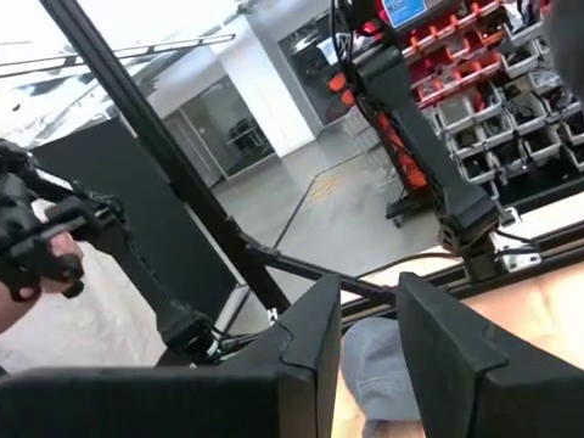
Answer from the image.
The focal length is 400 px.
For my depth test, please say which of the spot at [453, 260] and the spot at [312, 223] is the farther object.
spot at [312, 223]
Let me check the distance from the spot at [376, 252] to the spot at [453, 260]. (in m) Number only.
1.91
How far from the camera would you say the spot at [376, 252] is? (in m) Number only.
2.60
How long would a straight line from the spot at [312, 223] to the spot at [481, 138] be? (in m) Number only.
2.02
I need to know which is nearer the camera, the spot at [224, 291] or the spot at [263, 99].
spot at [224, 291]
quick q: the spot at [250, 46] farther from cam than the spot at [481, 138]?
yes
If you stretched a string from the spot at [263, 99] straight to the spot at [224, 291], how long would it be? (in m) Number only.
3.17
